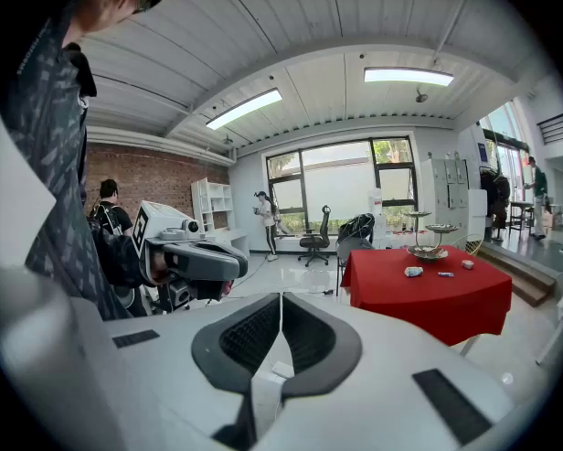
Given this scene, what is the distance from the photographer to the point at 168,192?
7.481 ft

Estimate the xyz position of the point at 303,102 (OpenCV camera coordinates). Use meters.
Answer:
(0.391, -2.152, 1.937)

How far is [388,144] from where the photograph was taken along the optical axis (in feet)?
8.245

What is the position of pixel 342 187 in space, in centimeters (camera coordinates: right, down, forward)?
(146.0, -90.1, 310.1)

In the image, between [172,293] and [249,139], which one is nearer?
[172,293]

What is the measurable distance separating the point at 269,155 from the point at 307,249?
272.4cm

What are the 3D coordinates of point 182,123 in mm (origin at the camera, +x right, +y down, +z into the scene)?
(-1640, -1689, 1672)

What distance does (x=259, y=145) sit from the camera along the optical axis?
3.296 m

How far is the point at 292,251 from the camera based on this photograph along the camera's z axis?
3.456m

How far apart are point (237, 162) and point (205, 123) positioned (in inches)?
65.00

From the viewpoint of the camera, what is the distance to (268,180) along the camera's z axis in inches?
146.96

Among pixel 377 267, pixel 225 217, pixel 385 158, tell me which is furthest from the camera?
pixel 225 217

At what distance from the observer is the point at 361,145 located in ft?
9.076

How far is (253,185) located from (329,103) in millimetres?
2594

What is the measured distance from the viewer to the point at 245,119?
2276 millimetres

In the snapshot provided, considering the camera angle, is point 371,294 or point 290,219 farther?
point 290,219

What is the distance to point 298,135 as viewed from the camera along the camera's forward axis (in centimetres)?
289.4

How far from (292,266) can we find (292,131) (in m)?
3.100

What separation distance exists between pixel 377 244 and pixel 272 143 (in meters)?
3.298

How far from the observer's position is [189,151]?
7.710 feet

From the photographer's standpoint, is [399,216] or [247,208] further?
[247,208]

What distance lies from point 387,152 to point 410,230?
1882 mm

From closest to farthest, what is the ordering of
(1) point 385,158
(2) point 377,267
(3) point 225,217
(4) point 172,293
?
(4) point 172,293, (2) point 377,267, (1) point 385,158, (3) point 225,217
